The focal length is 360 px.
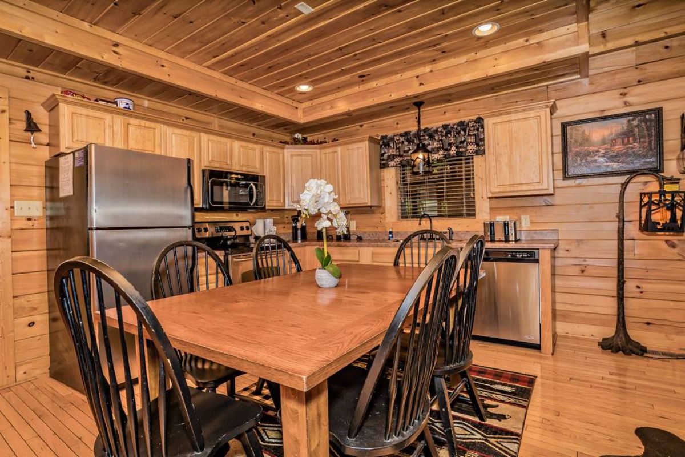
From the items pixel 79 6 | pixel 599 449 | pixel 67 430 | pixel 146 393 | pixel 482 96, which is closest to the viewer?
pixel 146 393

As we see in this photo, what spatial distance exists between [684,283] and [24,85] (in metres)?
5.38

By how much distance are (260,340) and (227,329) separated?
0.17 meters

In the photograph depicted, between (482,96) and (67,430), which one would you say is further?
(482,96)

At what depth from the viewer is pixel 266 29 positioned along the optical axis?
2.77 metres

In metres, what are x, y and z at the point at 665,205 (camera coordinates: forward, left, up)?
(2.88, -2.56, 0.18)

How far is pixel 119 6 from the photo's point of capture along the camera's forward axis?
2.40m

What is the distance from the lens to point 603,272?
3.21 m

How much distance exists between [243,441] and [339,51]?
2991 mm

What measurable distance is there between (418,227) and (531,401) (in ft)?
7.51

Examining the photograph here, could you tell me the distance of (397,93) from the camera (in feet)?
12.1

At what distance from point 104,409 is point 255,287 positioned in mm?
953

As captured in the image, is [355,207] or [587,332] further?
[355,207]

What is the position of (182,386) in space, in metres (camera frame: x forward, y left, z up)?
(0.90, 0.40, -0.39)

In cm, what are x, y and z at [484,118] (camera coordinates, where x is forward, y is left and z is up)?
(358, -140, 108)

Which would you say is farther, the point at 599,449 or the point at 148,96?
the point at 148,96

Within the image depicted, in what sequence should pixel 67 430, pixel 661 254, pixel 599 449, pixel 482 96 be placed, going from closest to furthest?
pixel 599 449
pixel 67 430
pixel 661 254
pixel 482 96

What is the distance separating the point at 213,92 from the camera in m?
3.44

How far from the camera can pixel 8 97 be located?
8.82 ft

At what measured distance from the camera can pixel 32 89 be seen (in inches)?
110

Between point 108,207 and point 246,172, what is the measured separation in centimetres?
174

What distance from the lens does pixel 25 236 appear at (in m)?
2.77

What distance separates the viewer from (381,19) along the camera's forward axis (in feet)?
8.79
